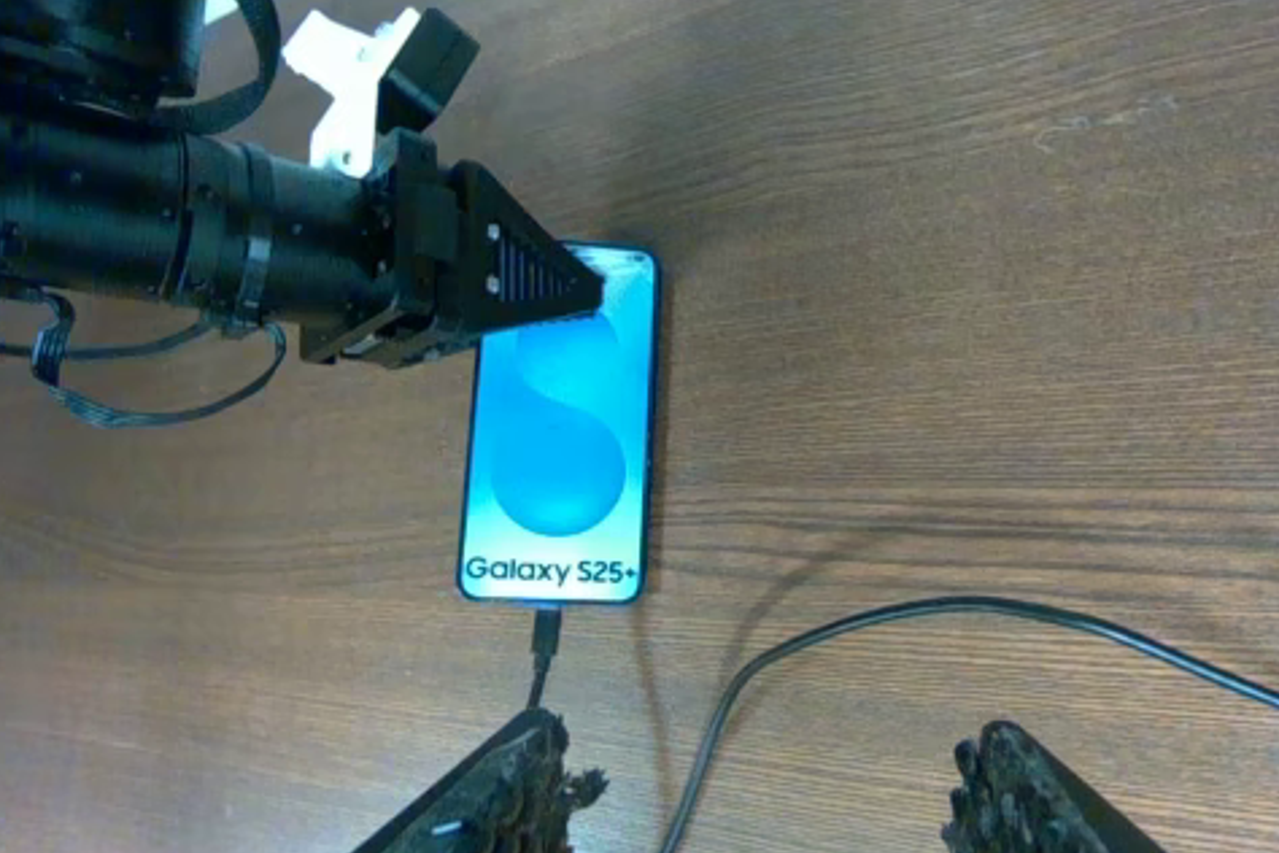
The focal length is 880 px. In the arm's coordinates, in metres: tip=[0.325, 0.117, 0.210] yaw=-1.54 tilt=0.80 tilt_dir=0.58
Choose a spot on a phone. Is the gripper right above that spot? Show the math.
Phone: at (562, 395)
Going straight down, the gripper lands at: (1096, 683)
Gap right in the picture ≈ -0.203 m
Gap up in the picture ≈ 0.113 m
Picture right, in the arm's axes = (cos(yaw), sin(yaw)) = (cos(-1.54), sin(-1.54)) = (0.031, -1.000)
Picture up, in the arm's axes = (-sin(yaw), cos(yaw)) = (1.000, 0.031)
Move = gap right × picture right + gap up × picture up = -0.203 × (0.031, -1.000) + 0.113 × (1.000, 0.031) = (0.107, 0.207) m
Goal = tip + move = (0.325, 0.117) + (0.107, 0.207) = (0.432, 0.324) m
Length of the move = √(0.107² + 0.207²) = 0.233 m
Lined up (within 0.02 m)? 0.233 ≥ 0.02, so no
